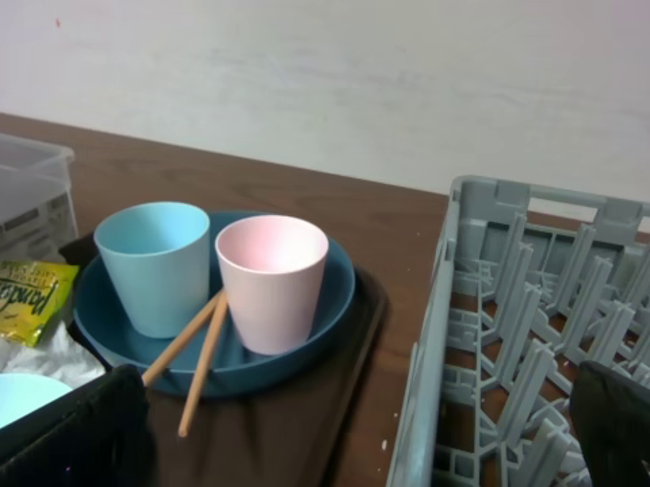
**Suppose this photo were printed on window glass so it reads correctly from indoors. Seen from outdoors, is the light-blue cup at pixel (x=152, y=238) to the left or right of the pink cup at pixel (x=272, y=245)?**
Right

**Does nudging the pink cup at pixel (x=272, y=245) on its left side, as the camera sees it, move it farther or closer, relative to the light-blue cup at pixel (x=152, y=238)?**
Farther

